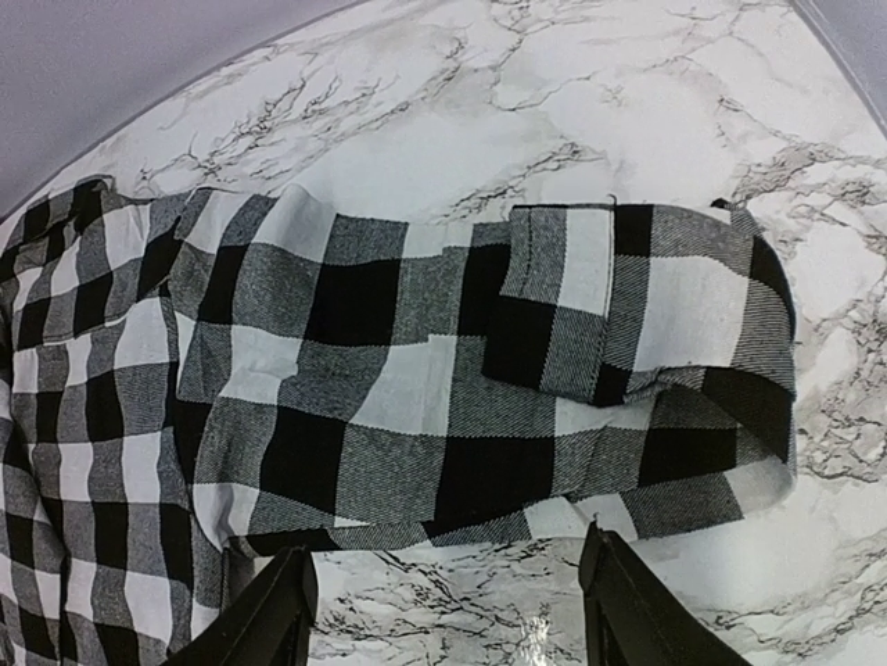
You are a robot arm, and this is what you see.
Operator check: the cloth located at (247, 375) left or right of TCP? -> Left
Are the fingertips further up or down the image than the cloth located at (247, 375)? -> Down
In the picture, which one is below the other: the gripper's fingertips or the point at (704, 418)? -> The gripper's fingertips
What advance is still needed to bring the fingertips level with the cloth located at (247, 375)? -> 11.2cm
